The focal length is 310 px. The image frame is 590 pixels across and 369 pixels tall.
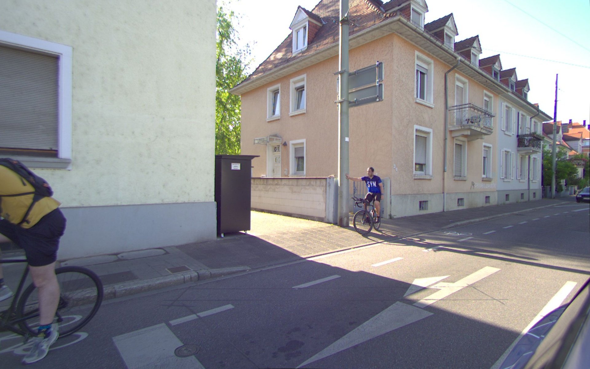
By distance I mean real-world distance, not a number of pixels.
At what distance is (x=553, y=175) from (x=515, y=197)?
13.0 metres

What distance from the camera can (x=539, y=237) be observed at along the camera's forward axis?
8479 millimetres

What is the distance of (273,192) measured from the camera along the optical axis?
12.4 m

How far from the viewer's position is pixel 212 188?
23.6 ft

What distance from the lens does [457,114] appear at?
620 inches

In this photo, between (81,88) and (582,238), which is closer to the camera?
(81,88)

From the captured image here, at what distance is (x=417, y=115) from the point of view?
1333 cm

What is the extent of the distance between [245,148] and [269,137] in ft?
9.11

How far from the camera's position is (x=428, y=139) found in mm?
14351

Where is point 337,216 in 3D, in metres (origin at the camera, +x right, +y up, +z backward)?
(1.53, -1.12, -10.00)

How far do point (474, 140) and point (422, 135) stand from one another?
5.57 m

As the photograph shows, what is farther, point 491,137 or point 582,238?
point 491,137

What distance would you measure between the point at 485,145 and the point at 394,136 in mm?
9943

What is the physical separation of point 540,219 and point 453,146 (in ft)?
15.9

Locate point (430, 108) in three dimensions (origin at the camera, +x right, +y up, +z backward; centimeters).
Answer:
(635, 320, -1396)

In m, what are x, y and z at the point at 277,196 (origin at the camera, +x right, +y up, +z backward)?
(-0.53, -0.58, -12.21)

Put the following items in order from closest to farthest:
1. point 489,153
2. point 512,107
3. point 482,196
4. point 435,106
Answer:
1. point 435,106
2. point 482,196
3. point 489,153
4. point 512,107

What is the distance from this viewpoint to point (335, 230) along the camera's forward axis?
8717 mm

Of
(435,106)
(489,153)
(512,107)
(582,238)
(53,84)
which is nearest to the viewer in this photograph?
(53,84)

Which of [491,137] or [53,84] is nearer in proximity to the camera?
[53,84]

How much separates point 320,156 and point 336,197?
5.52m

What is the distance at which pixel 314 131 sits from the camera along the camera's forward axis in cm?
1545

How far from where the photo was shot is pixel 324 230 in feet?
28.6
